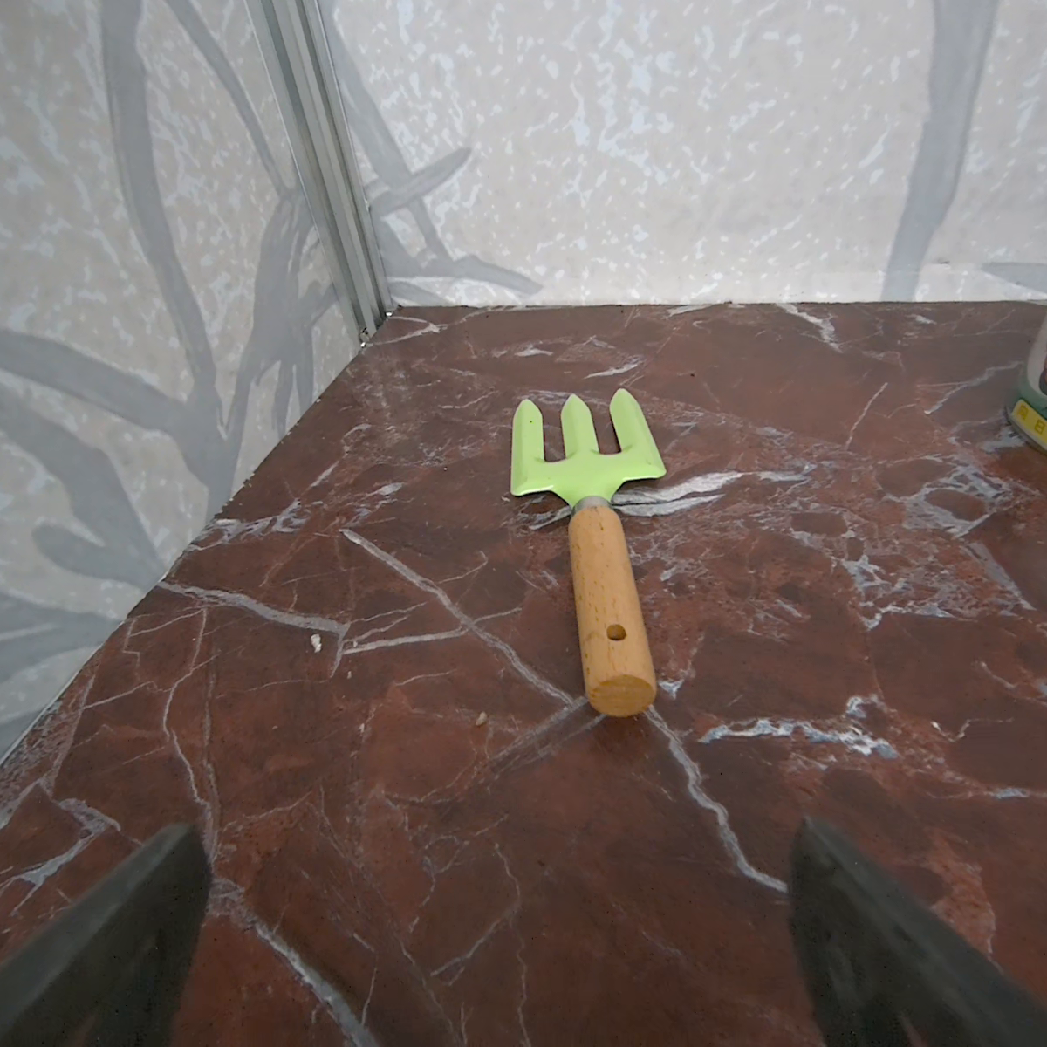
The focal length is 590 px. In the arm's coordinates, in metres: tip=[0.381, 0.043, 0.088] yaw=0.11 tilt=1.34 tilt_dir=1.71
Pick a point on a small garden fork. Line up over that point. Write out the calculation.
Small garden fork: pixel (598, 545)
Where the gripper would land: (539, 996)
Error right in the image ≈ 0.033 m
Error up in the image ≈ 0.122 m
Image right, in the arm's axes = (cos(yaw), sin(yaw)) = (cos(0.11), sin(0.11)) = (0.994, 0.110)
Image up, in the arm's axes = (-sin(yaw), cos(yaw)) = (-0.110, 0.994)
Move = error right × image right + error up × image up = 0.033 × (0.994, 0.110) + 0.122 × (-0.110, 0.994) = (0.019, 0.125) m
New position = tip + move = (0.381, 0.043) + (0.019, 0.125) = (0.400, 0.168) m
Length of the move = √(0.019² + 0.125²) = 0.126 m
Already lined up (within 0.02 m)? 0.126 ≥ 0.02, so no
